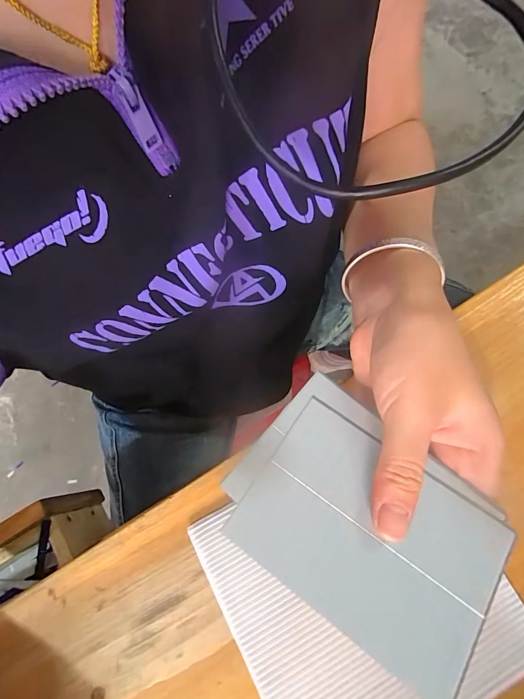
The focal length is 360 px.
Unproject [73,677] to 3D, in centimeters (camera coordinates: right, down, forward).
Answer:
(-10.9, 19.0, 19.8)

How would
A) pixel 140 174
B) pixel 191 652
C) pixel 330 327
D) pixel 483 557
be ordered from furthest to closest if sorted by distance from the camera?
1. pixel 330 327
2. pixel 191 652
3. pixel 140 174
4. pixel 483 557

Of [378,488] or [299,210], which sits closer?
[378,488]

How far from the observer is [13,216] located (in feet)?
0.558

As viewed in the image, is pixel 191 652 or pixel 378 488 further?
pixel 191 652

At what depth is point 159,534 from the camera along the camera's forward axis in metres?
0.222

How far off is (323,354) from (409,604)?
0.839 meters

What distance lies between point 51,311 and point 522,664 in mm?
340

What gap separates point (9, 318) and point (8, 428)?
1.010 meters

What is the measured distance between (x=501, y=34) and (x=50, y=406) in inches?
87.21

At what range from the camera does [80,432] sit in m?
1.021

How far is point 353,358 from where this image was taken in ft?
0.680

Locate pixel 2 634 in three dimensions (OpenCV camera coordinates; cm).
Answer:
(-15.6, 17.1, 20.5)

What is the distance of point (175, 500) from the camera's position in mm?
229

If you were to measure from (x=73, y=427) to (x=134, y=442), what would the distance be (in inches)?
26.29

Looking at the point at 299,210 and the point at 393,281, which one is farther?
the point at 299,210

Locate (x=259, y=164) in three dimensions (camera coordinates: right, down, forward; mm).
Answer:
(-2, -104, 205)

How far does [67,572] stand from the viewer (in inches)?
8.50

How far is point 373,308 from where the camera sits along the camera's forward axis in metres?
0.198

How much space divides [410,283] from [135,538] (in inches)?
8.75

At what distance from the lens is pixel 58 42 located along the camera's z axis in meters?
0.135

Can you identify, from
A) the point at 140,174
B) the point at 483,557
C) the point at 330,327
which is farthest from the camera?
the point at 330,327

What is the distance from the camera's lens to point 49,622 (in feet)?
0.678
